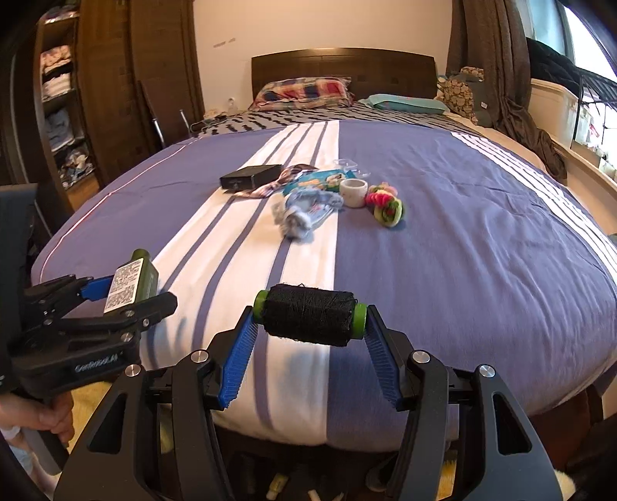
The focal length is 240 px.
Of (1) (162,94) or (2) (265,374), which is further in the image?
(1) (162,94)

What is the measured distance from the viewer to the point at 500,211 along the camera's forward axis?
25.9 cm

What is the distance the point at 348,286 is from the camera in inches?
7.01

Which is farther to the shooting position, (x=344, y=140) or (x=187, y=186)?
(x=344, y=140)

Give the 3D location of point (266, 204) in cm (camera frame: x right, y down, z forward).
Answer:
(-5.4, -6.6, 30.5)

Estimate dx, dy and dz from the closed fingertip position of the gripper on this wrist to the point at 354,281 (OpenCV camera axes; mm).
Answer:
(35, -15, 52)

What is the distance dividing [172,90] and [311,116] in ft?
4.21

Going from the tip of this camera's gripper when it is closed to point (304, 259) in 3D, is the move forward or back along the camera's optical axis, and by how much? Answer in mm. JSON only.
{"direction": "forward", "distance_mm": 75}

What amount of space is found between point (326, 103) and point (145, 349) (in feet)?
5.04

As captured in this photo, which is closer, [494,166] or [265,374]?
[265,374]

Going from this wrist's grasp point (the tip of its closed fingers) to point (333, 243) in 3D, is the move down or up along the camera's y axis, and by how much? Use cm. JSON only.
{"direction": "up", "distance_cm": 4.6}

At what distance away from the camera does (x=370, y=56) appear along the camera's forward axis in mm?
1297

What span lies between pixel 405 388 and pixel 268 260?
0.17 m

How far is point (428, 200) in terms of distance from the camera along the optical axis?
26.9 cm

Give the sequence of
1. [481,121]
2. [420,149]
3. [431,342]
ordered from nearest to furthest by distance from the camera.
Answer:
[431,342] < [420,149] < [481,121]

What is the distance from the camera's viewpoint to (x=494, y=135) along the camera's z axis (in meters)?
0.82

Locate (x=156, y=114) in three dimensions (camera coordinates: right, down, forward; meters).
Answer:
(-1.049, -0.971, 1.188)

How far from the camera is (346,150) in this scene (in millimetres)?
466

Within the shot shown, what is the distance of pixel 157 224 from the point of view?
0.30 m

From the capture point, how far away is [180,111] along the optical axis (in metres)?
1.47

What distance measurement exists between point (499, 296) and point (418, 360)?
0.15m

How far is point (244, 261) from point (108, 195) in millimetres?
561

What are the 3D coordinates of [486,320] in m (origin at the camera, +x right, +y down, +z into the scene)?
(0.136, 0.051, 0.138)

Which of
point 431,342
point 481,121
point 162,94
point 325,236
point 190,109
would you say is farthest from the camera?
point 190,109

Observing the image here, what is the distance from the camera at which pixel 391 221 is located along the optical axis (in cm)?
22.7

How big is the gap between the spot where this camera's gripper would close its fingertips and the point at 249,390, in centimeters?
7.8

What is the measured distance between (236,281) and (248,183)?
0.18m
